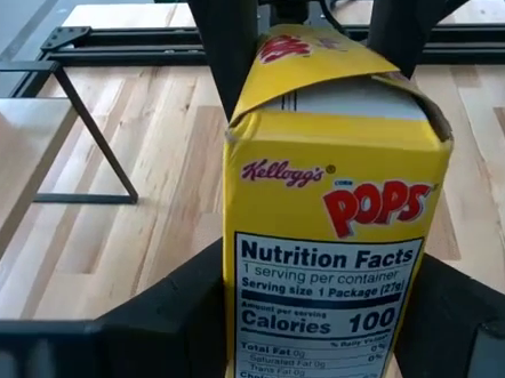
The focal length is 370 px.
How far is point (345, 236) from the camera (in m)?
0.069
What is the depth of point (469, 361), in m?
0.060
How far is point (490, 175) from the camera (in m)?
0.413
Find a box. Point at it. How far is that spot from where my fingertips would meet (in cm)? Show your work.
Where the fingertips would meet: pixel (312, 249), depth ~ 11.0 cm
Box: pixel (339, 143), depth ~ 6.2 cm
Forward = object depth - fingertip depth = 6.2 - 11.0 = -4.8 cm
Right of the fingertips ~ 0.0 cm
Down from the fingertips ~ -2.6 cm
Straight-line distance = sqrt(forward**2 + right**2 + down**2) = sqrt((-4.8)**2 + 0.0**2 + (-2.6)**2) = 5.5 cm
